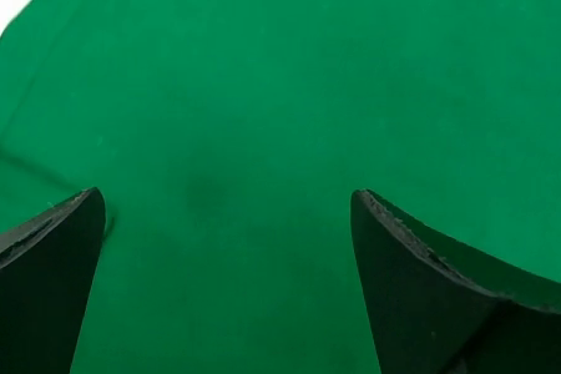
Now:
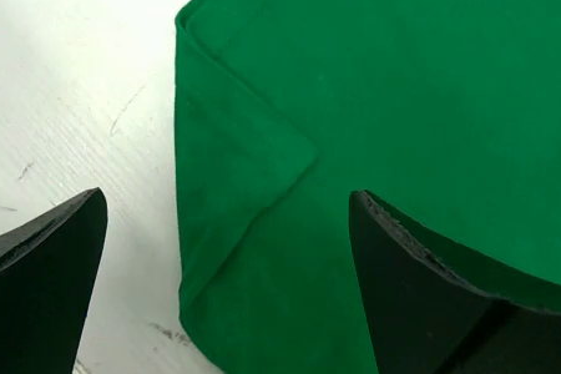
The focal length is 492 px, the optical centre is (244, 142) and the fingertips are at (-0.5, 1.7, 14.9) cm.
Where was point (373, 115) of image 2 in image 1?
[158, 163]
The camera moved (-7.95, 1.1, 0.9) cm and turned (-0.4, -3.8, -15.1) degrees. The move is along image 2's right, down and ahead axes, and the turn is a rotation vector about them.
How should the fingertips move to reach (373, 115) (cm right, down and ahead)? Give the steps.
Same point in image 1: (158, 163)
Lens distortion: small
With the camera's turn undone = (158, 163) rotated by (0.4, 3.8, 15.1) degrees = (189, 141)
Shift in x = 189 - 373 = -184 px
Pixels from centre = 189 - 244 = -55 px
Depth = (focal length · move right - pixels from centre · move ahead) / shift = (492 · (-7.95) - (-55) · 0.9) / (-184) = (-3911.4 - (-49.5)) / (-184) = -3861.9 / (-184) = 21.0 cm
Right of the camera = (x - centre x) · depth / focal length = (373 - 244) · 21.0 / 492 = 5.5 cm
Down from the camera = (y - centre y) · depth / focal length = (115 - 142) · 21.0 / 492 = -1.2 cm
Offset = (right, down, depth) - fingertips = (5.5, -1.2, 21.0) - (-0.5, 1.7, 14.9) = (6.0, -2.9, 6.1) cm
Would closing now pinch that exact spot? no
